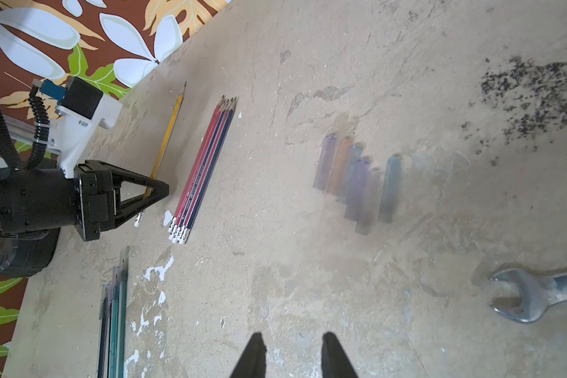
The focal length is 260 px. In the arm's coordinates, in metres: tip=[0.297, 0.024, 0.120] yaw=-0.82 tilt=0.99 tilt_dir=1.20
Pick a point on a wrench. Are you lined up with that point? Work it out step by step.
Wrench: pixel (562, 286)
Spot straight below the gripper: (380, 332)
Offset right in the picture ~ 0.098 m
Offset up in the picture ~ 0.025 m
Picture right, in the arm's axes = (cos(yaw), sin(yaw)) = (cos(-0.82), sin(-0.82)) = (0.682, -0.731)
Picture up, in the arm's axes = (-sin(yaw), cos(yaw)) = (0.731, 0.682)
Move = offset right * picture right + offset up * picture up = 0.098 * (0.682, -0.731) + 0.025 * (0.731, 0.682) = (0.085, -0.055) m
Goal = tip + move = (0.297, 0.024) + (0.085, -0.055) = (0.382, -0.031) m
Distance to move = sqrt(0.085**2 + (-0.055)**2) = 0.101 m
Lined up (within 0.02 m)? 0.101 >= 0.02, so no
